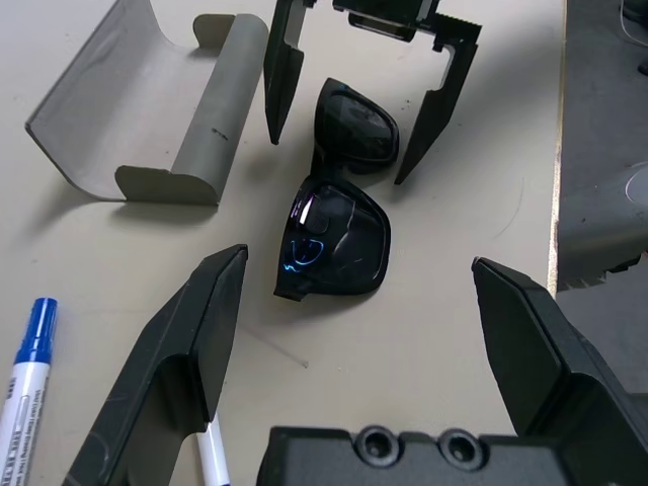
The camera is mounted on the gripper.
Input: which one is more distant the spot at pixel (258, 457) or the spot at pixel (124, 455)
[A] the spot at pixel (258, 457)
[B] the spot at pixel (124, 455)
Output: A
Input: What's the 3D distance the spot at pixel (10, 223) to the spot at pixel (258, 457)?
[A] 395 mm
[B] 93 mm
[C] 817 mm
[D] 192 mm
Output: D
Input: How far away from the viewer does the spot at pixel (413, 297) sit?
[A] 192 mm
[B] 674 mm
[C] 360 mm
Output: A
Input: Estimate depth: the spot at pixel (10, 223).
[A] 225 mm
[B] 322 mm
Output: A
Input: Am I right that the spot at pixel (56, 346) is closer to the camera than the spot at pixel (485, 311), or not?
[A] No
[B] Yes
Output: A
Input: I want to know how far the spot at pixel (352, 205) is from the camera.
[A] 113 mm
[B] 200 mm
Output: B
